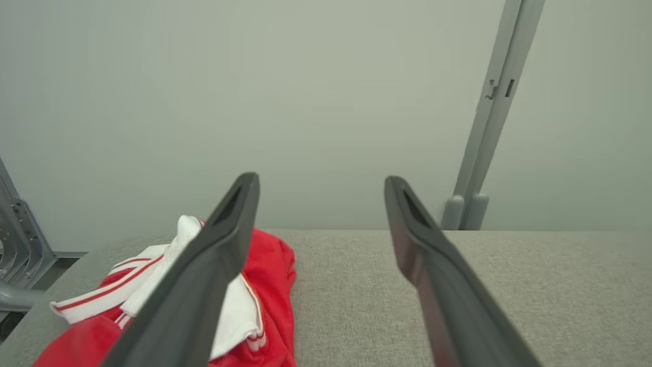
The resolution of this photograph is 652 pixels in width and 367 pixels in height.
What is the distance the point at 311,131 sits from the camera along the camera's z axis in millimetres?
563

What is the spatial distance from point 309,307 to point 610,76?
2.202 ft

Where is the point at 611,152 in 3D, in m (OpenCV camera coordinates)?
(0.585, -0.064, 0.647)

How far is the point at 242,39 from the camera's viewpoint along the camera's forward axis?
453 mm

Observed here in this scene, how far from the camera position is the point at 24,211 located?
59.2 cm

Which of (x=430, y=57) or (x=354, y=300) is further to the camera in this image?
(x=430, y=57)

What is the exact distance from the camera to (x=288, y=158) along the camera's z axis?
0.586m

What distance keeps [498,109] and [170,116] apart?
58.1 cm

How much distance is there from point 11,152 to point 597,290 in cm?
89.7

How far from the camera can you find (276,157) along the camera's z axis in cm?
58.1

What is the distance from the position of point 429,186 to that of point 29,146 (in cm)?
76.5

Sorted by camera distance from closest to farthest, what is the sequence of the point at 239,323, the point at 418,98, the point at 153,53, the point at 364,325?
the point at 239,323 < the point at 364,325 < the point at 153,53 < the point at 418,98

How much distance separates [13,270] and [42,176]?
0.279 meters

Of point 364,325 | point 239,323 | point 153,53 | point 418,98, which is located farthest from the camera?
point 418,98

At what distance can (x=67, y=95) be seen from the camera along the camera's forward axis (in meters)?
0.479

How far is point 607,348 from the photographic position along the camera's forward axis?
0.264 meters

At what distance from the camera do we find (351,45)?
49.3cm

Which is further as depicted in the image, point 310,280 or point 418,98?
point 418,98

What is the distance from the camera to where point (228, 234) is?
84mm

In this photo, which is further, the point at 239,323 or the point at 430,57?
the point at 430,57

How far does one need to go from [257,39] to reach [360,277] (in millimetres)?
364

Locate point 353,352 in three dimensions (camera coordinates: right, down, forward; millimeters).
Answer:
(22, 134, 255)

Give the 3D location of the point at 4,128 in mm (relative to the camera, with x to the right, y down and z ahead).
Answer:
(-577, -98, 512)
